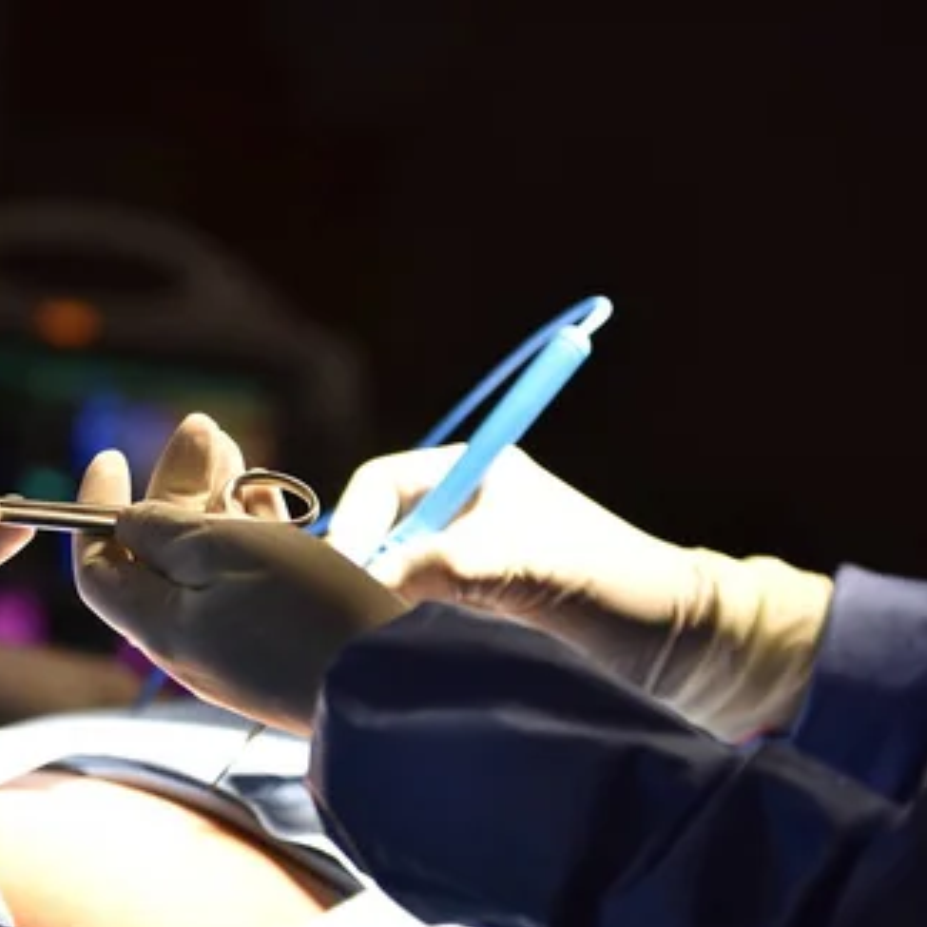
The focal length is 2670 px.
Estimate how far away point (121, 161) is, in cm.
146.2
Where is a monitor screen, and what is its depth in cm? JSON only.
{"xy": [24, 432], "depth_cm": 133.2}
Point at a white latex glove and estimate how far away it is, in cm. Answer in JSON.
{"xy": [603, 586], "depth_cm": 99.2}
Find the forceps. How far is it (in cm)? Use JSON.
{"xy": [7, 509], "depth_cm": 87.0}
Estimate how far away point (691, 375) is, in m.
1.384
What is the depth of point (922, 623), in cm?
94.8
